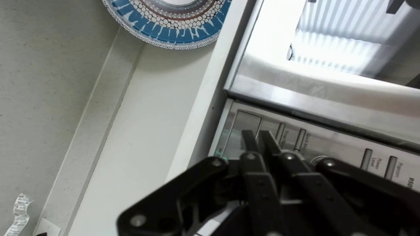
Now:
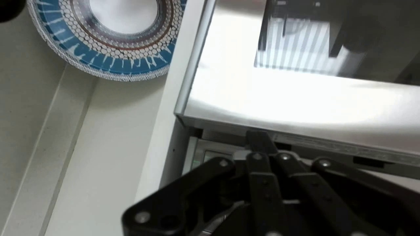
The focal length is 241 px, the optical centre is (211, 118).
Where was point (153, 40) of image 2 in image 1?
[198, 12]
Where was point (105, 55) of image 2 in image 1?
[154, 23]
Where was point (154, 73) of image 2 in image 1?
[196, 44]
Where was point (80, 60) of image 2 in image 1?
[133, 26]
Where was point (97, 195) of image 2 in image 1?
[137, 145]
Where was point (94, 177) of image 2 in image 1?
[136, 131]
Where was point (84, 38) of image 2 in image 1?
[138, 6]
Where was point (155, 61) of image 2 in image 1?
[198, 33]
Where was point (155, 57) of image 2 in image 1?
[198, 29]
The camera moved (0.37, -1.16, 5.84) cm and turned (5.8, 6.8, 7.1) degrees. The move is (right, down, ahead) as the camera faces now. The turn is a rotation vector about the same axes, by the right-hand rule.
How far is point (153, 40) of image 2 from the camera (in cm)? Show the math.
Same point in image 1: (198, 12)
Lens distortion: small
Corrected for the turn = (198, 12) rotated by (-5.8, -6.8, -7.1) degrees = (159, 43)
Parallax in x = 159 − 153 = 6 px, too small to triangulate
Estimated depth ≈ 64.6 cm
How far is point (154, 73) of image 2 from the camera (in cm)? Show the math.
Same point in image 1: (196, 44)
Lens distortion: small
Corrected for the turn = (196, 44) rotated by (-5.8, -6.8, -7.1) degrees = (160, 73)
Parallax in x = 160 − 154 = 6 px, too small to triangulate
Estimated depth ≈ 62.6 cm
